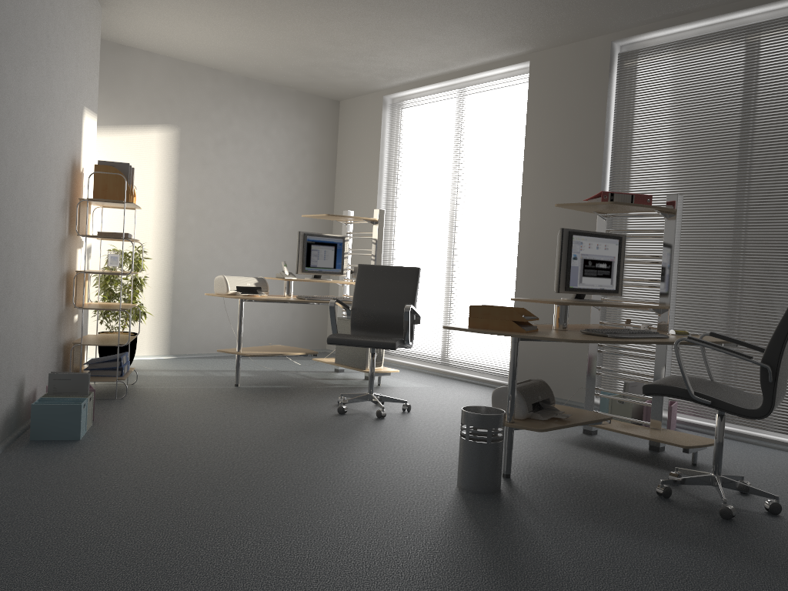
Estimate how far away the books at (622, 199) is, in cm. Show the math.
Endpoints: (584, 199), (652, 204)
Real size ~ 41.5 cm
Size in the image = sqrt((652 - 584)**2 + (204 - 199)**2) = 68 px
Focal length ~ 680 px
Distance = focal length * real size / size in the image = 680 * 41.5 / 68 = 415.0 cm
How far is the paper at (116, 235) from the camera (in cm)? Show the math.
Endpoints: (97, 234), (132, 237)
Real size ~ 26.4 cm
Size in the image = sqrt((132 - 97)**2 + (237 - 234)**2) = 35 px
Distance = focal length * real size / size in the image = 680 * 26.4 / 35 = 512.9 cm
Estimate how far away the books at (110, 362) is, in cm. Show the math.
Endpoints: (86, 363), (130, 363)
Real size ~ 32.1 cm
Size in the image = 130 - 86 = 44 px
Distance = focal length * real size / size in the image = 680 * 32.1 / 44 = 496.1 cm
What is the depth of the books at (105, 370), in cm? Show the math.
Endpoints: (89, 372), (129, 367)
Real size ~ 29.5 cm
Size in the image = sqrt((129 - 89)**2 + (372 - 367)**2) = 40 px
Distance = focal length * real size / size in the image = 680 * 29.5 / 40 = 501.5 cm
